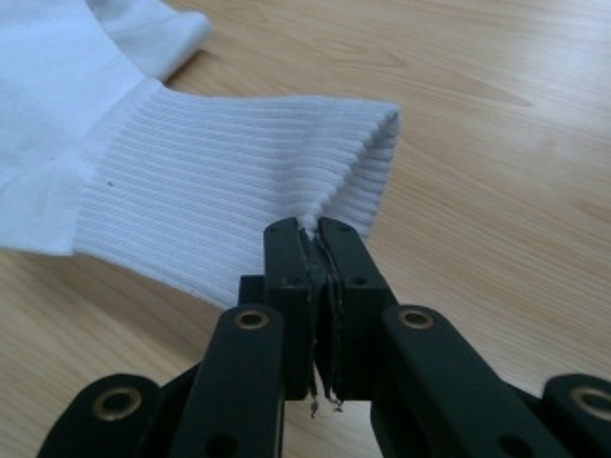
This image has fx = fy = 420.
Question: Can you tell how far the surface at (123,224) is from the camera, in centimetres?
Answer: It's roughly 13.6 cm from the lens.

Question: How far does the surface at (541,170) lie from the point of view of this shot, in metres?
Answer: 0.213 m from the camera.

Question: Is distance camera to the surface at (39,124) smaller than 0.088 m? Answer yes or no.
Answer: No

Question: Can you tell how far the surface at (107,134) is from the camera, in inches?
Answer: Depth: 6.6 in.

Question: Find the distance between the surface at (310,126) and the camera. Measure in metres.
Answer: Estimated at 0.127 m.

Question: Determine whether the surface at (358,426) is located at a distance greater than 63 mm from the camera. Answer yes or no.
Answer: Yes

